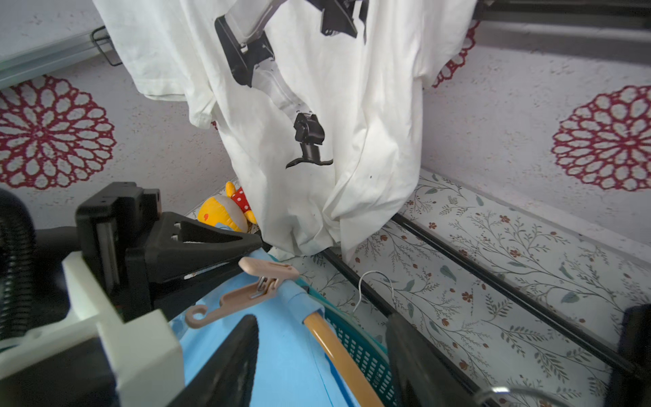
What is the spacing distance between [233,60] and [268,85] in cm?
5.6

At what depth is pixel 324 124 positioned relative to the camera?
35.4 cm

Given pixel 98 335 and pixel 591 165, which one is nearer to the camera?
pixel 98 335

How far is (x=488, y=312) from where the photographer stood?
37.7 cm

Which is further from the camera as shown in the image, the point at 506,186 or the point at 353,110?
the point at 506,186

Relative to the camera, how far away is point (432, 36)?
0.26 meters

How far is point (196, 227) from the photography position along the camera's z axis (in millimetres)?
187

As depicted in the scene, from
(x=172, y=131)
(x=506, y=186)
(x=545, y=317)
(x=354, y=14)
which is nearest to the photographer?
(x=354, y=14)

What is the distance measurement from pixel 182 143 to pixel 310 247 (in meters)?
0.43

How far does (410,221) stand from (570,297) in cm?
27.0

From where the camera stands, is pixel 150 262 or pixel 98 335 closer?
pixel 98 335

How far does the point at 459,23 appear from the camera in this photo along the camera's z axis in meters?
0.27

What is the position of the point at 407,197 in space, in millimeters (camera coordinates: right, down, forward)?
(139, -3, 372)

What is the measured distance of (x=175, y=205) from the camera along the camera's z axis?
65.2cm

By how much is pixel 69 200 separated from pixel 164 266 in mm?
564

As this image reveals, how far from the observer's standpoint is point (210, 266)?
0.16m

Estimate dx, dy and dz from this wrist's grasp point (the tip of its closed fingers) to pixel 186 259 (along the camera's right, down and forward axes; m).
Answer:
(-0.088, -0.014, 0.051)

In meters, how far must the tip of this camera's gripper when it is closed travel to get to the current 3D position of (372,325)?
0.34

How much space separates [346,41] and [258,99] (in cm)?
13.8

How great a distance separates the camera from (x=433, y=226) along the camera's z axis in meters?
0.49

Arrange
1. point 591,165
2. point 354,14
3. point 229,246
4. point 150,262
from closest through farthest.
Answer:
point 150,262 < point 229,246 < point 354,14 < point 591,165

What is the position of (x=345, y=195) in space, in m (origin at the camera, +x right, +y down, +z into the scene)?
(0.041, -0.006, 0.417)

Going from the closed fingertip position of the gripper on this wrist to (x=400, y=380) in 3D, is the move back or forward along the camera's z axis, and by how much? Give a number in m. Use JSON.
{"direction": "back", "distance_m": 0.021}

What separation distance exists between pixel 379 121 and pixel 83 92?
55.4 cm

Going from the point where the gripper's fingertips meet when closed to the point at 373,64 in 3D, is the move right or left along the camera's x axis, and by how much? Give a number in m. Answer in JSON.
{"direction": "right", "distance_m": 0.063}

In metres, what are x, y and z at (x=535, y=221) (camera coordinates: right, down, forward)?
(0.434, 0.043, 0.463)

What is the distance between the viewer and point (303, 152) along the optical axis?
1.333ft
